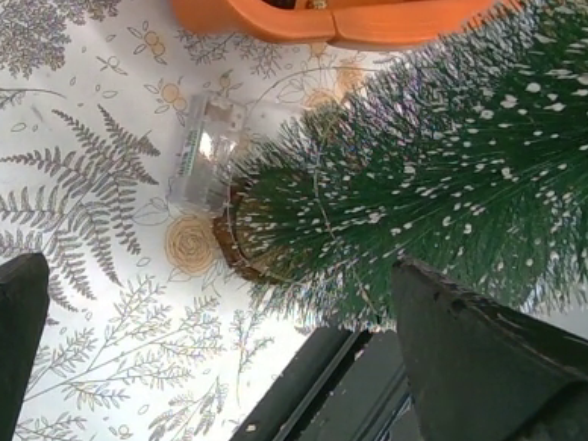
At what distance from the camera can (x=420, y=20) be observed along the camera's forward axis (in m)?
0.36

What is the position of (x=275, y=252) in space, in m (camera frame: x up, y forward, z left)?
(-0.017, 0.314, 0.011)

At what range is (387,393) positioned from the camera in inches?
18.73

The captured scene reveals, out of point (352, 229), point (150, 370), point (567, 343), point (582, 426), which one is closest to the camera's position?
point (582, 426)

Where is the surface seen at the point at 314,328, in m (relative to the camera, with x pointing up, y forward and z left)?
(-0.078, 0.437, -0.014)

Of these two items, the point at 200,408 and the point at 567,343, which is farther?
the point at 200,408

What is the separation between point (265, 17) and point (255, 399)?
249mm

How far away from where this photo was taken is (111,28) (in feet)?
1.16

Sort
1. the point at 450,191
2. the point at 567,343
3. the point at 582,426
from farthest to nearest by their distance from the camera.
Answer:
the point at 450,191 → the point at 567,343 → the point at 582,426

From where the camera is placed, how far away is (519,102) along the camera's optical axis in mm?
166

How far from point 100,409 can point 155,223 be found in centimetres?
11.6

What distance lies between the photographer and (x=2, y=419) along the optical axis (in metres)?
0.12

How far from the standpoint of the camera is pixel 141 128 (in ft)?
1.19

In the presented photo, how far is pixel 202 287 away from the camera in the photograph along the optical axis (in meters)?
0.38

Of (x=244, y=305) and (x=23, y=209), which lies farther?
(x=244, y=305)

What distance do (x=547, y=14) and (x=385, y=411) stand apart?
14.67 inches

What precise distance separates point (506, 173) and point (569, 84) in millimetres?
31

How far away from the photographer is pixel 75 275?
334 mm

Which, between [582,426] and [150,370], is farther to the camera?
[150,370]

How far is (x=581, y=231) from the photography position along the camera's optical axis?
177 mm

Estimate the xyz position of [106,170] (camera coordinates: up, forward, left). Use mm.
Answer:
(30, 348, 114)

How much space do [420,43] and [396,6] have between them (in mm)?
27

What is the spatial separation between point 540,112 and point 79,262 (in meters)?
0.26
